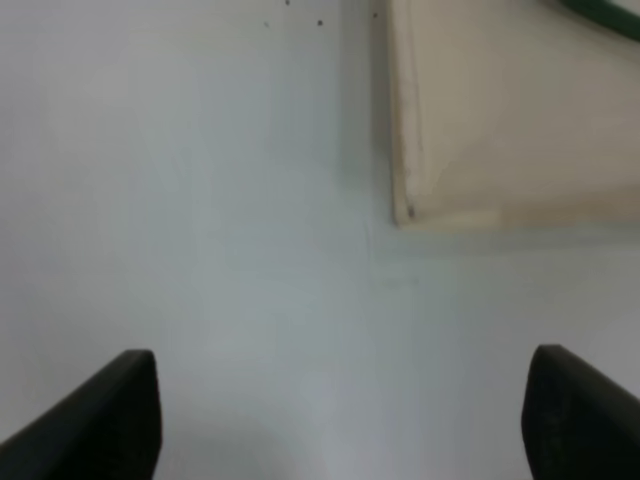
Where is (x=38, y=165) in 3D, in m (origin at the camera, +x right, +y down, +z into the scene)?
(-0.169, -0.043, 0.370)

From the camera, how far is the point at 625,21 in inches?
14.19

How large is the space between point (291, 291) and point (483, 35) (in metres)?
0.193

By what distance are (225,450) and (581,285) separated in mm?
228

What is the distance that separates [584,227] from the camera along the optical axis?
1.184 feet

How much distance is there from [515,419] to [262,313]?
15.8cm

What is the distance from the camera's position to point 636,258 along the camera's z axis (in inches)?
14.14

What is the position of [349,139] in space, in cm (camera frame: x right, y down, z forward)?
(1.8, -5.9, 36.8)

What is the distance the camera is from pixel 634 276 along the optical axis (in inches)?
14.11

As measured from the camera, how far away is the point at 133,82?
1.227ft

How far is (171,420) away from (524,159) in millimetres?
255

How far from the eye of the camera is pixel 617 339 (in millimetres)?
355

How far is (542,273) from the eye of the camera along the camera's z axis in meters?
0.359

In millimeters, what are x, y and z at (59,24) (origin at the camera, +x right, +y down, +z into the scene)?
(-160, -131, 378)

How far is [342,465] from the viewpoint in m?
0.352

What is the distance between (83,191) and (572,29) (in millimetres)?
310

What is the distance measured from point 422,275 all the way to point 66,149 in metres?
0.227

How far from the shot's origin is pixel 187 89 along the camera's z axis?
37.3 cm
